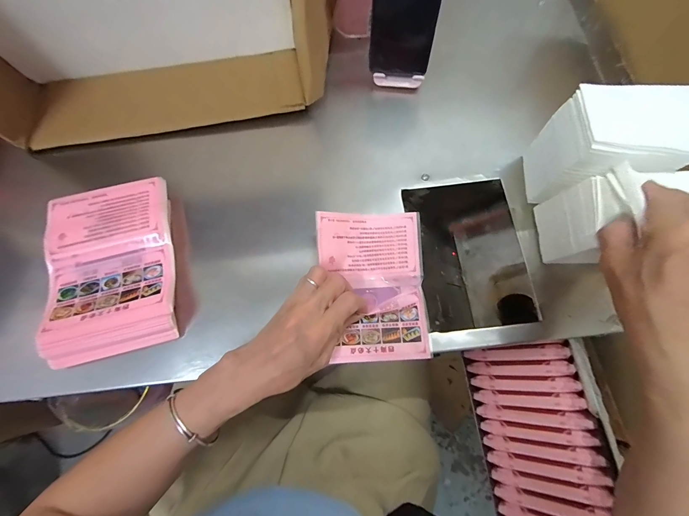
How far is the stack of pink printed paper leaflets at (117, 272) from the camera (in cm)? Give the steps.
Endpoints: (111, 186), (110, 357)
True span ≈ 18.0 cm
Apparent span = sqrt((111 - 110)^2 + (357 - 186)^2) = 171 px
Focal length ≈ 300 px
Distance = focal length * true span / apparent span = 300 * 18.0 / 171 = 31.6 cm
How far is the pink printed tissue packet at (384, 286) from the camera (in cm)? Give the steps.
Endpoints: (365, 214), (378, 361)
True span ≈ 15.8 cm
Apparent span = sqrt((378 - 365)^2 + (361 - 214)^2) = 148 px
Distance = focal length * true span / apparent span = 300 * 15.8 / 148 = 32.0 cm
